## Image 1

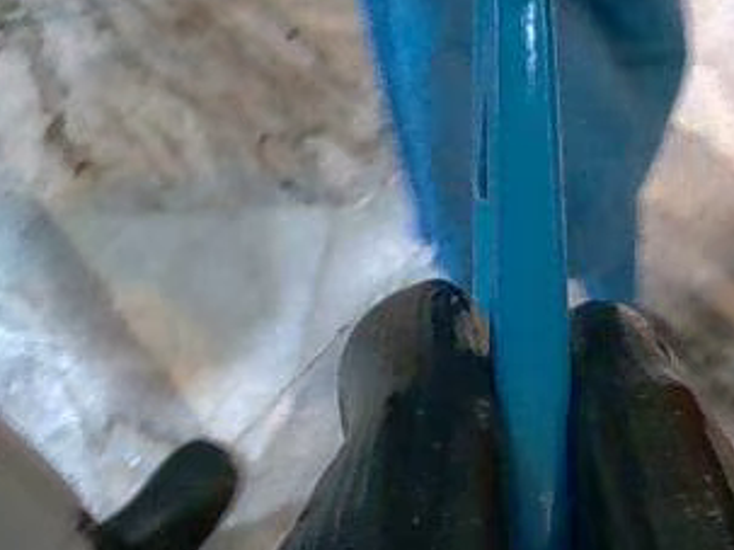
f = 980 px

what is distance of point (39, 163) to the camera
38.9 inches.
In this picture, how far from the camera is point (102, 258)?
36.2 inches.
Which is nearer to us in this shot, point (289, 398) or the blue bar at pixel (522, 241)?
The blue bar at pixel (522, 241).
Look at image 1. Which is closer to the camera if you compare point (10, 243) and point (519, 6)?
Point (519, 6).
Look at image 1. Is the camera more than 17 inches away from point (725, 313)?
Yes.
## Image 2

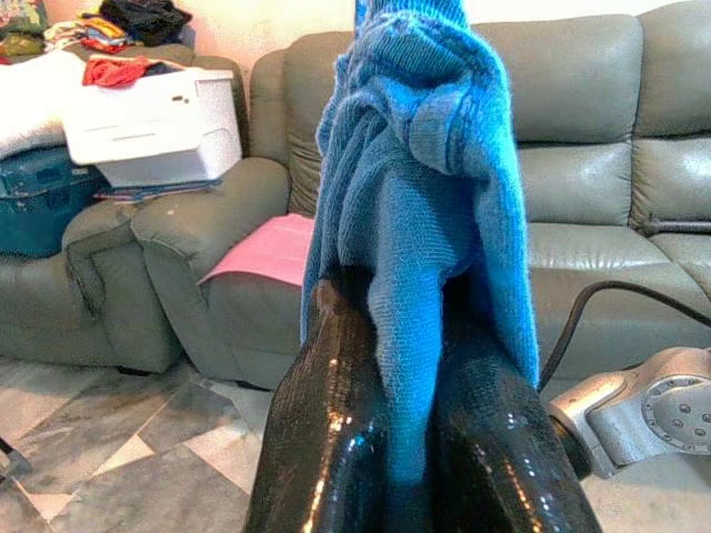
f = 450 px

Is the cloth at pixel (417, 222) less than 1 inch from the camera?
No.
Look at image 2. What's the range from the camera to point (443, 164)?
2.5 inches.
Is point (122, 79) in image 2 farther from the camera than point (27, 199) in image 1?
Yes.
